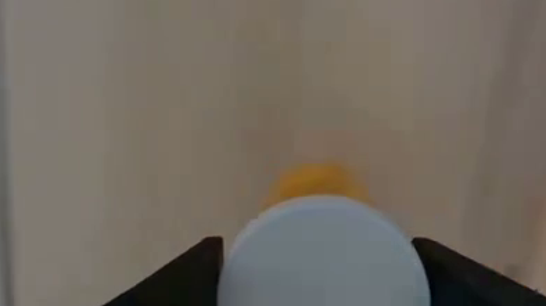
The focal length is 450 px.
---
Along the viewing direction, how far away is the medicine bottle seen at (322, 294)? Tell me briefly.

Roughly 85 millimetres.

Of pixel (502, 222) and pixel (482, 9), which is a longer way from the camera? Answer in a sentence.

The farther one is pixel (502, 222).

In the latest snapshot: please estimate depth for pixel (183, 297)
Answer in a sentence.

It's about 73 millimetres away.

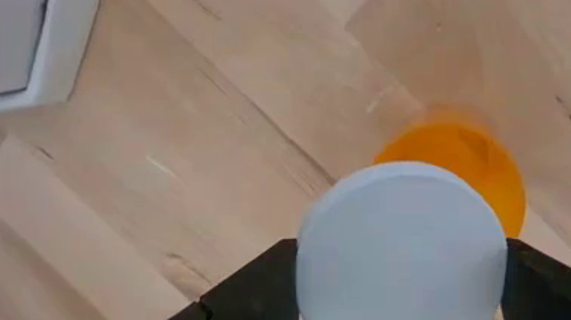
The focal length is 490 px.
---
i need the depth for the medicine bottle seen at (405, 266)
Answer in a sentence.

Its depth is about 96 millimetres.

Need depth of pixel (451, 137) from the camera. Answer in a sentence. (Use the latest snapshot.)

Pixel (451, 137) sits about 168 millimetres away.

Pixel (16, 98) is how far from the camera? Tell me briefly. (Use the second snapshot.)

Somewhere near 205 millimetres.

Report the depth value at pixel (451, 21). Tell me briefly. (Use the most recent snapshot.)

Close to 170 millimetres.

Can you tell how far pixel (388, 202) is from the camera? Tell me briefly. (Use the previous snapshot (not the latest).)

Depth: 176 millimetres.

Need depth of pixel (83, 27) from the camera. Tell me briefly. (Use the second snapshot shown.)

About 210 millimetres.

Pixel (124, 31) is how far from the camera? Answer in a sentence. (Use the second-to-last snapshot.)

It's 176 millimetres away.

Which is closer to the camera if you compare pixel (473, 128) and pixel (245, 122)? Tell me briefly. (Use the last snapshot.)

Pixel (473, 128), it seems.

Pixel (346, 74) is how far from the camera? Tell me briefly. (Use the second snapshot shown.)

About 186 millimetres.

